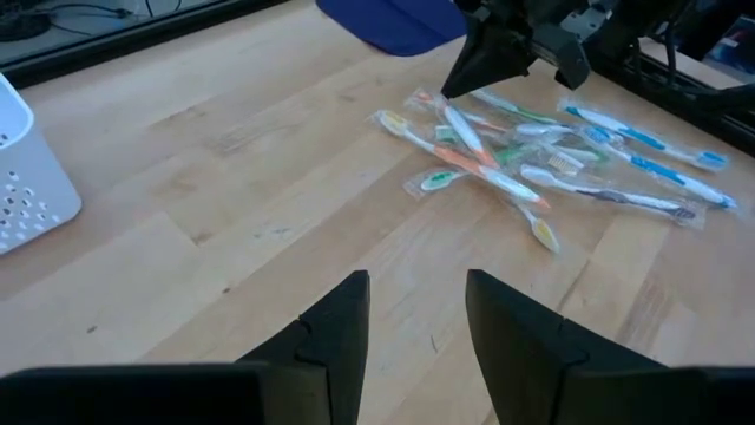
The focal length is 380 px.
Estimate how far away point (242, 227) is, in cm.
30.6
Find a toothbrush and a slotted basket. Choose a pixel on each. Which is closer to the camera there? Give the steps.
Toothbrush: at (389, 118), depth ≈ 40.6 cm
Slotted basket: at (40, 201), depth ≈ 25.6 cm
Compare the depths: 25.6 < 40.6
Closer to the camera: slotted basket
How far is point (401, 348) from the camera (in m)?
0.268
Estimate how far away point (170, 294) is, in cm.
26.7
